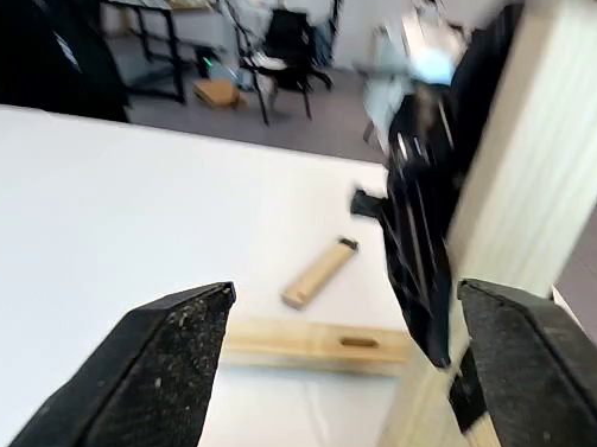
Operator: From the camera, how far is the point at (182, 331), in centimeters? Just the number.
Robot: 7.4
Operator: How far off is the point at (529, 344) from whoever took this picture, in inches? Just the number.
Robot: 2.3
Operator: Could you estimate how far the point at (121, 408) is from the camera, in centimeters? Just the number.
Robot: 5.5
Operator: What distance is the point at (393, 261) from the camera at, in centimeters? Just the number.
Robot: 14.8
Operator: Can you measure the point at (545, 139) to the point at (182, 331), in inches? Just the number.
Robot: 4.7
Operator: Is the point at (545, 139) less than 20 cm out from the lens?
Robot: Yes.
